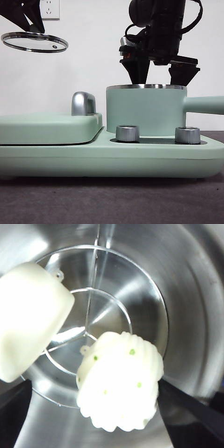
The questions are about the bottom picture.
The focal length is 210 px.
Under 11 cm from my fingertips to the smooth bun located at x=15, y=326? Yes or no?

Yes

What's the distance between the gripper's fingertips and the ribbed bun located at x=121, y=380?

Approx. 0.020 m

